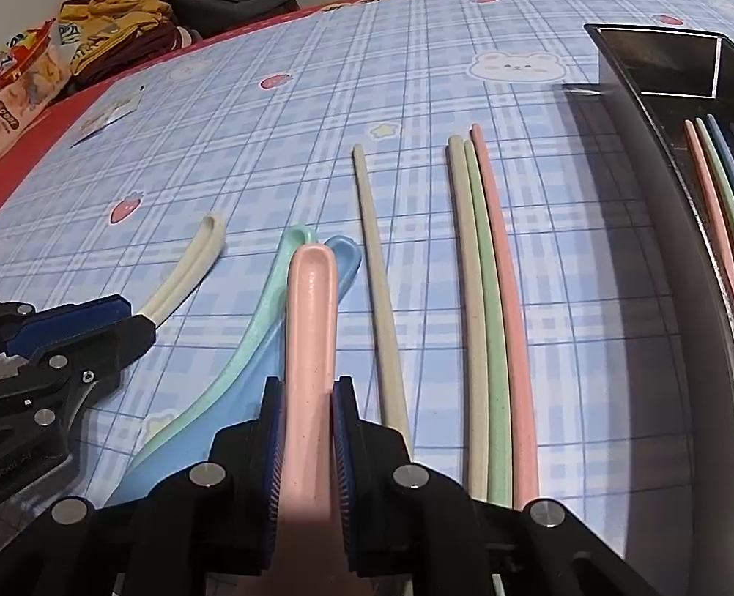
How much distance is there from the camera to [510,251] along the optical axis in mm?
163

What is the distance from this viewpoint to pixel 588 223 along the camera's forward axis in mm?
166

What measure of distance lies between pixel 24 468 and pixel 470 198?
0.631ft

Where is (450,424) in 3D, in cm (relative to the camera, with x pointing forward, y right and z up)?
(13.3, 2.6, -3.8)

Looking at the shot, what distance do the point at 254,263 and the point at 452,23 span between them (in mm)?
285

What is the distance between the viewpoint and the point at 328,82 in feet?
1.000

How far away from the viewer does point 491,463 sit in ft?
0.390

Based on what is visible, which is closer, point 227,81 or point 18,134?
point 227,81

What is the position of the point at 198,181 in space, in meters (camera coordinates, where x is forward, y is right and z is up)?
(0.259, -0.104, 0.072)

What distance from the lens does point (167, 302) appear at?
0.616 ft

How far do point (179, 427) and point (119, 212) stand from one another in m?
0.187

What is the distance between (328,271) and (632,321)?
107 millimetres

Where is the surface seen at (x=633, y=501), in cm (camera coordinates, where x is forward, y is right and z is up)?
(10.2, 7.7, -5.7)

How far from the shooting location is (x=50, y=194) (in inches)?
12.86

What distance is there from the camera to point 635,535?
96 mm

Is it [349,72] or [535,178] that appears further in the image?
[349,72]

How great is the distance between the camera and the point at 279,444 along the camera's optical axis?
0.316 feet

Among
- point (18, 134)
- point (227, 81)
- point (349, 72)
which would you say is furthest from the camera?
point (18, 134)

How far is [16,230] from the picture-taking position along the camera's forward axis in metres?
0.306

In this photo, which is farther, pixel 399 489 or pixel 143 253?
pixel 143 253

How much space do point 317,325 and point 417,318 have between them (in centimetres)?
3.8

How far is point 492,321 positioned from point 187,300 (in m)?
0.132

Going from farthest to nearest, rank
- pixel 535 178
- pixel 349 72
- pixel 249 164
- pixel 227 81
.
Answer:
pixel 227 81 → pixel 349 72 → pixel 249 164 → pixel 535 178
